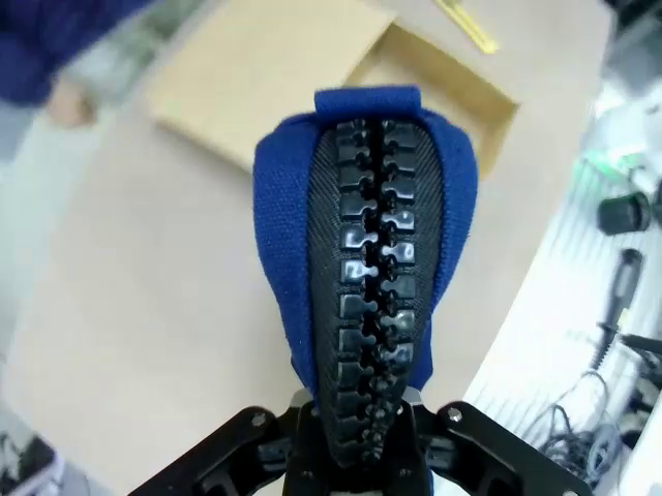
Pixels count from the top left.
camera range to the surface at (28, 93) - 16.1 in
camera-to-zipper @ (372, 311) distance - 3.1 in
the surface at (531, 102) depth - 18.7 in
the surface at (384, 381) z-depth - 3.2 in
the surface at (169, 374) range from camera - 16.8 in
